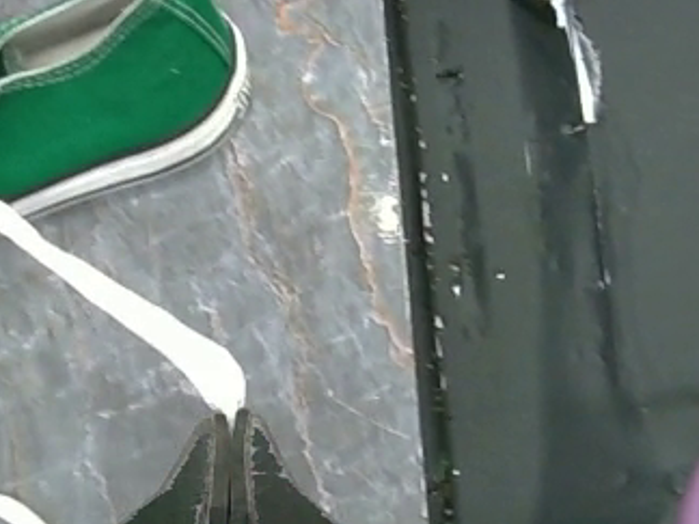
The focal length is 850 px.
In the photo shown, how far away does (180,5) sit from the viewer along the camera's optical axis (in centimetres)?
27.8

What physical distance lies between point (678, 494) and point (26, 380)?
24.4 centimetres

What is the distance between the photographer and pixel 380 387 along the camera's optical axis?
12.34 inches

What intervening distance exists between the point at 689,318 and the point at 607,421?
0.045 m

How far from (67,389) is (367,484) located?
0.124 meters

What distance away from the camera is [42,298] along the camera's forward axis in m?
0.332

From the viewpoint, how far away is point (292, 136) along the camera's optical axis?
1.101ft

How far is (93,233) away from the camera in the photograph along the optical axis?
13.22 inches

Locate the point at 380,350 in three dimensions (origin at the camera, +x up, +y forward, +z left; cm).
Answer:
(-3.3, 31.6, -1.1)

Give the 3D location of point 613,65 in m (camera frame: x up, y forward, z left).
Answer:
(0.070, 0.325, -0.094)

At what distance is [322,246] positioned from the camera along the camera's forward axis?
0.326 m

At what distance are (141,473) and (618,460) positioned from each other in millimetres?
173

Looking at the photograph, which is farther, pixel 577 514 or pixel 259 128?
pixel 259 128

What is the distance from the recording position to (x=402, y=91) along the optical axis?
33.5cm

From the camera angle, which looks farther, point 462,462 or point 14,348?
point 14,348

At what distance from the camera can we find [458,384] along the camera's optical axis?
0.309m

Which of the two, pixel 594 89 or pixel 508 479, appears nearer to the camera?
pixel 508 479

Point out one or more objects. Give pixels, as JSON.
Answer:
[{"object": "lace", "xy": [91, 285]}]
